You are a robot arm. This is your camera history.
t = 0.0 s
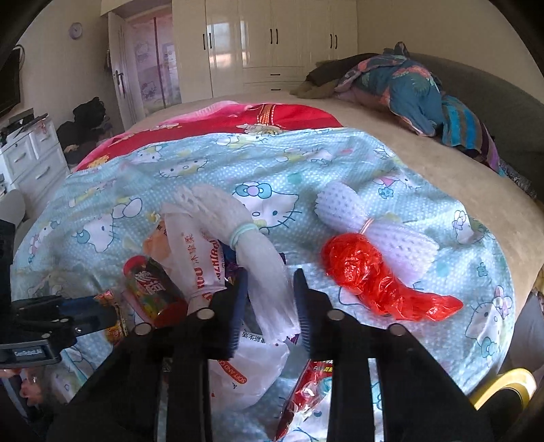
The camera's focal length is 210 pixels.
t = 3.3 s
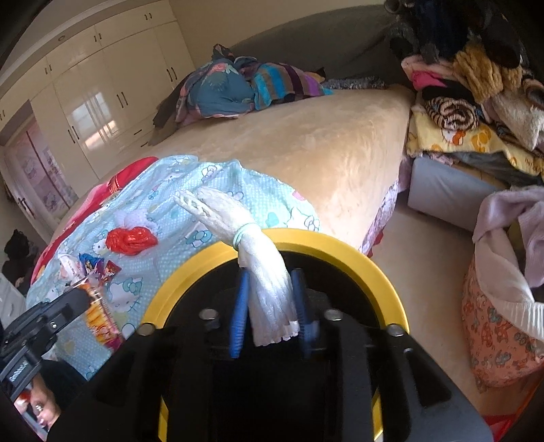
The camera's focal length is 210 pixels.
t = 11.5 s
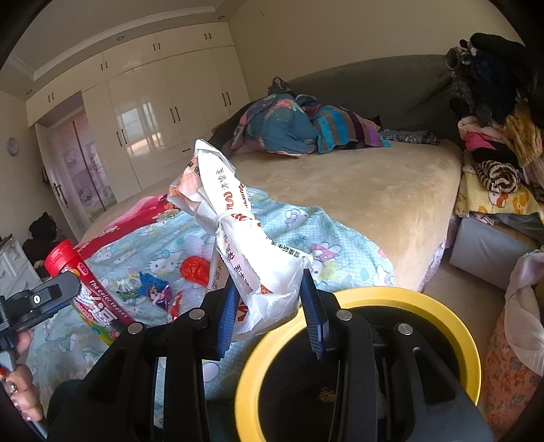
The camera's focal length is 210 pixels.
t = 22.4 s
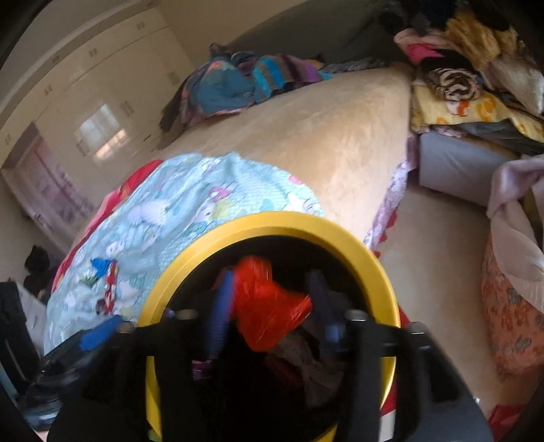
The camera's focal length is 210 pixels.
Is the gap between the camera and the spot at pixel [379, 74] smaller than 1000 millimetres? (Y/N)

Y

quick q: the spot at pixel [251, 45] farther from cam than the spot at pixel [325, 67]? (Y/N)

Y

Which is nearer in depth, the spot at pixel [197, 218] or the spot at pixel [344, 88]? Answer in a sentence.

In the depth comparison of the spot at pixel [197, 218] and the spot at pixel [344, 88], the closer one is the spot at pixel [197, 218].

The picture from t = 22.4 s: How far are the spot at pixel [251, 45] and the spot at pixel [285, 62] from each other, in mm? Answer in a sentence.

The estimated distance from the spot at pixel [285, 62] to the spot at pixel [251, 45] is 936 millimetres.

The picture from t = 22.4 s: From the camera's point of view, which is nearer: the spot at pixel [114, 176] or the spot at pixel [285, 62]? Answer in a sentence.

Between the spot at pixel [285, 62] and the spot at pixel [114, 176], the nearer to the camera turns out to be the spot at pixel [285, 62].

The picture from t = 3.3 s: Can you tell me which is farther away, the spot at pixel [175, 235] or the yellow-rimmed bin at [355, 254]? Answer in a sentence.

Looking at the spot at pixel [175, 235] and the yellow-rimmed bin at [355, 254], the one further back is the spot at pixel [175, 235].

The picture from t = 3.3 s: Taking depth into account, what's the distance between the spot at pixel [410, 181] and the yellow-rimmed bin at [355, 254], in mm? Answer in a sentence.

Measured point to point, the spot at pixel [410, 181] and the yellow-rimmed bin at [355, 254] are 738 millimetres apart.

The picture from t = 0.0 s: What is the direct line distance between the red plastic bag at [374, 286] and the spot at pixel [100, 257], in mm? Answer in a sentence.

The 3D distance between the red plastic bag at [374, 286] and the spot at pixel [100, 257] comes to 317 millimetres.

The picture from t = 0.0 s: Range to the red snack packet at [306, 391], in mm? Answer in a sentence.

The range from the camera to the red snack packet at [306, 391] is 99 millimetres.

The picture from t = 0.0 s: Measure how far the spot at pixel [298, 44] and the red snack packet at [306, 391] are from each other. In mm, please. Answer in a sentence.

The direct distance between the spot at pixel [298, 44] and the red snack packet at [306, 391] works out to 2958 millimetres.

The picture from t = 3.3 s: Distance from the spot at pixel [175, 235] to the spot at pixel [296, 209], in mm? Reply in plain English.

Straight-line distance, the spot at pixel [296, 209] to the spot at pixel [175, 235]: 209 millimetres.

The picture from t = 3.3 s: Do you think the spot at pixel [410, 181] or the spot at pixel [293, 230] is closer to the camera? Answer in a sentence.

Comparing how far the spot at pixel [410, 181] and the spot at pixel [293, 230] are from the camera, the nearer is the spot at pixel [293, 230].

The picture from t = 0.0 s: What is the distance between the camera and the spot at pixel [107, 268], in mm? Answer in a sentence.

In camera coordinates, the spot at pixel [107, 268] has a depth of 195 millimetres.

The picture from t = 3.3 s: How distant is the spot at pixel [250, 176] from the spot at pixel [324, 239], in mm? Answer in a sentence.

The straight-line distance between the spot at pixel [324, 239] and the spot at pixel [250, 176] is 220 millimetres.

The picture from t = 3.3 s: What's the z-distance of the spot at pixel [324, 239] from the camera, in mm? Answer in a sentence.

The spot at pixel [324, 239] has a depth from the camera of 213 millimetres.

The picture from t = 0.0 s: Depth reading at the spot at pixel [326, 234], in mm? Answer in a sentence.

The range from the camera to the spot at pixel [326, 234] is 246 millimetres.

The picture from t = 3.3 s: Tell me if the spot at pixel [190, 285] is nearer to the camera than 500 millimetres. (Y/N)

Y

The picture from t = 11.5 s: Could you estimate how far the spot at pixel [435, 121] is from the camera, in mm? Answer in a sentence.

Looking through the camera, the spot at pixel [435, 121] is about 885 millimetres away.

